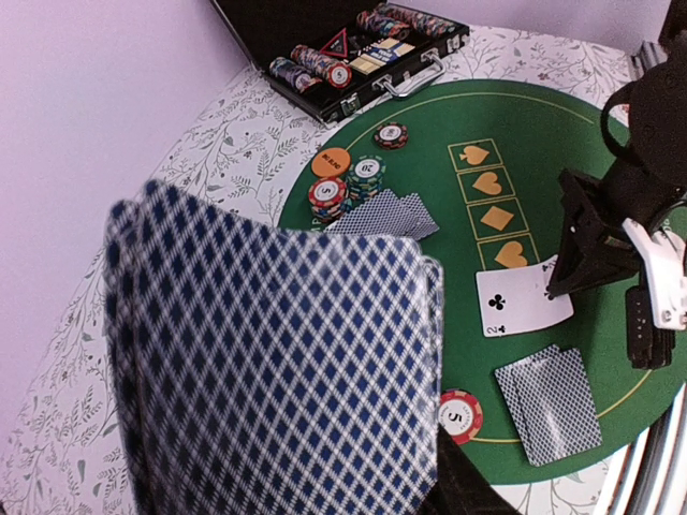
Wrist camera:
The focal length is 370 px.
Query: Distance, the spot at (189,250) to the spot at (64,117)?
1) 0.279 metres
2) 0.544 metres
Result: 2
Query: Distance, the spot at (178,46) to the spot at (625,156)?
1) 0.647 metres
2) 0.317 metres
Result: 1
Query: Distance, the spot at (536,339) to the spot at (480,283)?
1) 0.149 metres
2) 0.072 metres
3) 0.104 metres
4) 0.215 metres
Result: 2
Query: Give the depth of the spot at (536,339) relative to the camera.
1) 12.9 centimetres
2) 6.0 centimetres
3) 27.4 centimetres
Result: 3
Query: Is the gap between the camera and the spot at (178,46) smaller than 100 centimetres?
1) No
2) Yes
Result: 2
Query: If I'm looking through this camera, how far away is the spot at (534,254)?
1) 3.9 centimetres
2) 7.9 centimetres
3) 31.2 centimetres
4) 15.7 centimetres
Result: 3
